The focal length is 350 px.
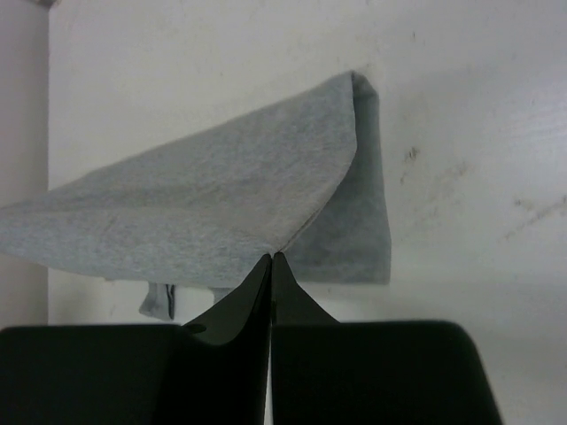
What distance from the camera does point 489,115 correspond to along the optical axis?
0.201 meters

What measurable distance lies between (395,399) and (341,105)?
0.251m

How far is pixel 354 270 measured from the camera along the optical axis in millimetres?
254

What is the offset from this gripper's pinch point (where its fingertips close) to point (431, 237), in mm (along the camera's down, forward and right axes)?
(-5, 71, 98)

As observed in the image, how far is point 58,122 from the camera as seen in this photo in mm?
657

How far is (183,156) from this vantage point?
1.224 feet

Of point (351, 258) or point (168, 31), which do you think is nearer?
point (351, 258)

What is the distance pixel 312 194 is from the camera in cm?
26.1

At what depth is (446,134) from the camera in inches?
8.49

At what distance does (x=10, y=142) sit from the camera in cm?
69.0

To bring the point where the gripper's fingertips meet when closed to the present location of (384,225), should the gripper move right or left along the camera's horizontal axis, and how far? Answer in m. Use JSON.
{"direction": "right", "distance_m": 0.074}

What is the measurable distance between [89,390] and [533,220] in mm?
218

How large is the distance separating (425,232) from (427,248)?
1.0 cm

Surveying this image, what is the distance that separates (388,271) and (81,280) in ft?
1.739

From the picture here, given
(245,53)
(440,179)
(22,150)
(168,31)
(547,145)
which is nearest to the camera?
(547,145)

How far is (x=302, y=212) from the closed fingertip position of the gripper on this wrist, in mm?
106

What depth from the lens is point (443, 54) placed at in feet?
0.712

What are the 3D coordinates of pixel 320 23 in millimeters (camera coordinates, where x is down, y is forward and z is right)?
(-154, 277, 28)

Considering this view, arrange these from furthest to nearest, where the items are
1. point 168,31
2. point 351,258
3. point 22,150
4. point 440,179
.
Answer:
point 22,150, point 168,31, point 351,258, point 440,179

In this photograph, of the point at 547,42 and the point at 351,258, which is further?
the point at 351,258

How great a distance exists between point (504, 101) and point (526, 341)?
134 mm

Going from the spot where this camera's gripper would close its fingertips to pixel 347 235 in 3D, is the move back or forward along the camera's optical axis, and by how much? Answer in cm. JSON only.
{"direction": "forward", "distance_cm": 10.9}

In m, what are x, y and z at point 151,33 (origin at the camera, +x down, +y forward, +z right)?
(-0.233, 0.441, -0.170)

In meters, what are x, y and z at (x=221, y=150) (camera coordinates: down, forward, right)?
(-0.063, 0.336, -0.061)

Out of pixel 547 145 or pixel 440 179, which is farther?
pixel 440 179

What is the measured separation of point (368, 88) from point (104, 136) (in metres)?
0.432

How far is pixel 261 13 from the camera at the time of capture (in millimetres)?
318
